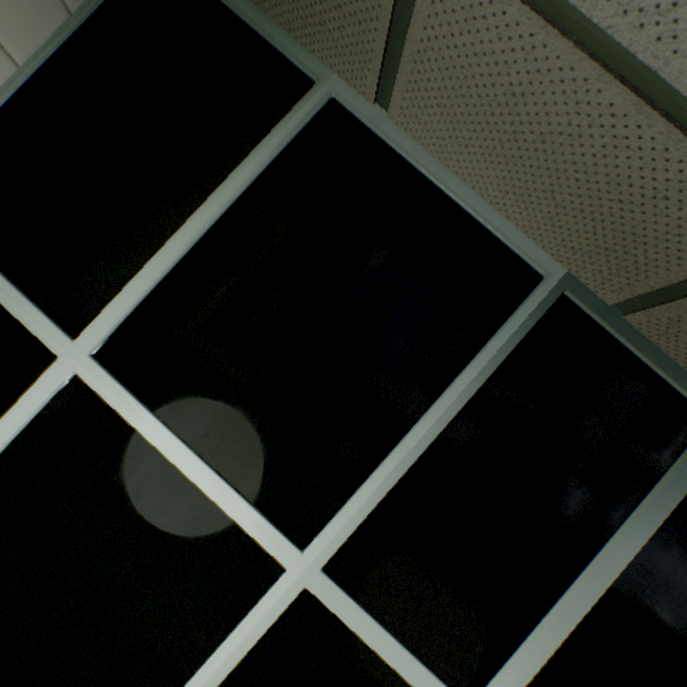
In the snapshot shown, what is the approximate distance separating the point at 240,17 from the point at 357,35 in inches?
20.2

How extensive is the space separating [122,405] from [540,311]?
137cm

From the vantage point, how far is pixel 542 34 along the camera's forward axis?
1.00 meters

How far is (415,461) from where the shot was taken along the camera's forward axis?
1441 mm

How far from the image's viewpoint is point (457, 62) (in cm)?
120

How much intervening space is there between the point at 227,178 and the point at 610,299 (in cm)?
128

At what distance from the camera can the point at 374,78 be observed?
4.80 feet

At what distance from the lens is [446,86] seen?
1288 mm

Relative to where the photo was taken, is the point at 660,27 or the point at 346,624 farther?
the point at 346,624

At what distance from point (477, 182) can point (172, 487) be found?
1.37 m

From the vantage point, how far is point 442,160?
1544 mm

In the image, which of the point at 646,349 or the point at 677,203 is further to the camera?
the point at 646,349

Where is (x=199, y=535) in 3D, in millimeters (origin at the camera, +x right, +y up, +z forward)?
(-463, -616, 1361)

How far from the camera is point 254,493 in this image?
139 centimetres

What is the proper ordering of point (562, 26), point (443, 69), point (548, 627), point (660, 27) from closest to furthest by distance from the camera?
point (660, 27), point (562, 26), point (443, 69), point (548, 627)

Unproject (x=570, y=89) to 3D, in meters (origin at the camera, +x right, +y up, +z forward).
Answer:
(0.48, 0.53, 1.05)

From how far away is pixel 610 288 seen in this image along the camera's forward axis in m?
1.46

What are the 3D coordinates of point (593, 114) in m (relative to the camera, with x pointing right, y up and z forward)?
(0.53, 0.49, 1.06)

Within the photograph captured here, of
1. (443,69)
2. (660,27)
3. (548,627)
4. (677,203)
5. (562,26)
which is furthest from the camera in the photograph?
(548,627)

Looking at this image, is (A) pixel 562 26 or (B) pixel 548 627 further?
(B) pixel 548 627

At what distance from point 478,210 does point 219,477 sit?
47.2 inches

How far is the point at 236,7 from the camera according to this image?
1593mm

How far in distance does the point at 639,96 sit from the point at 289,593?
4.91 feet
